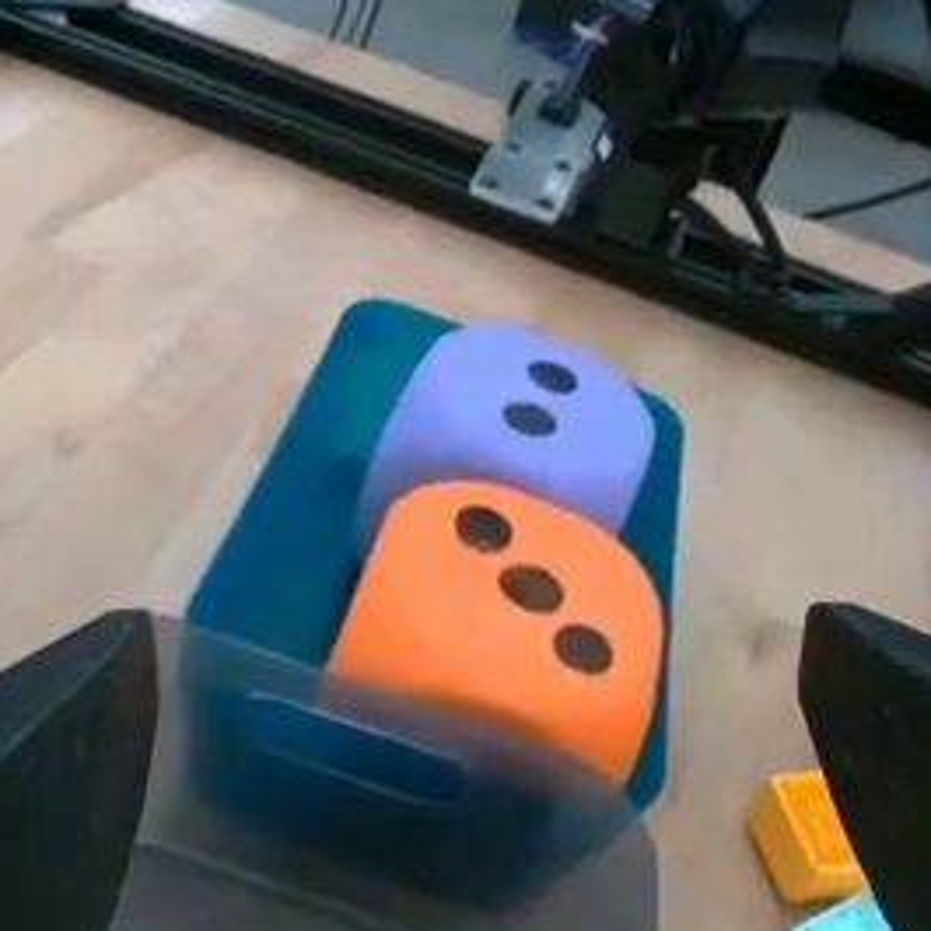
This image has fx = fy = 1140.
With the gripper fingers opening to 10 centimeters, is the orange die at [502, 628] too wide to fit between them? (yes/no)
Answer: no
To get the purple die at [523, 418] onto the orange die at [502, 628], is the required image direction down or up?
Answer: down
